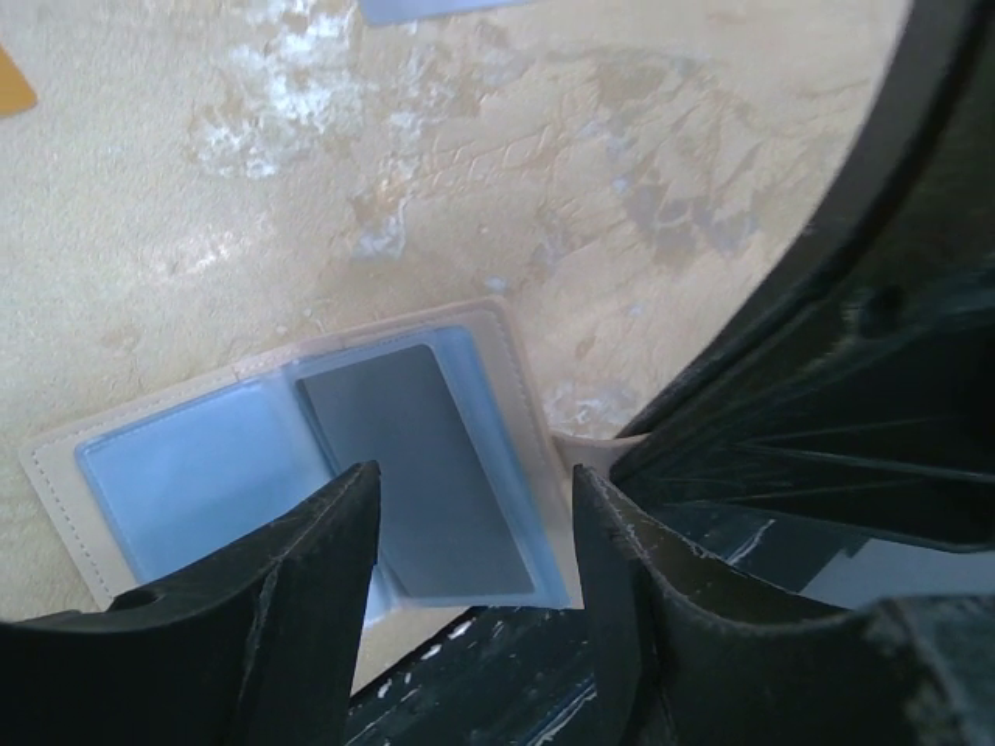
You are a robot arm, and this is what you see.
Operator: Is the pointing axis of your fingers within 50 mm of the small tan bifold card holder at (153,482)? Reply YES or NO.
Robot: NO
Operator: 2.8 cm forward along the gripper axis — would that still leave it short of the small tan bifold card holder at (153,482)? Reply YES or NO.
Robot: NO
